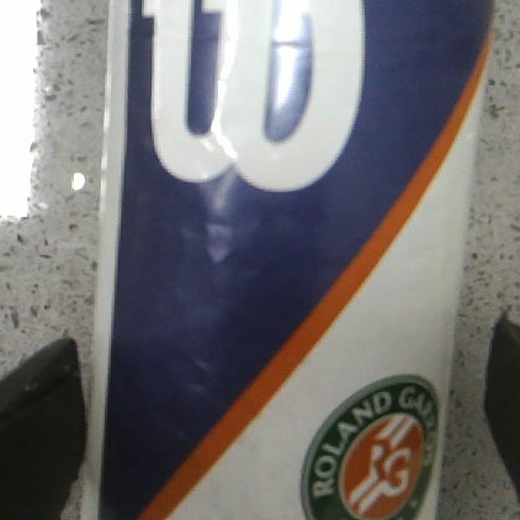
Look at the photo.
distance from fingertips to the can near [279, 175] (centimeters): 5
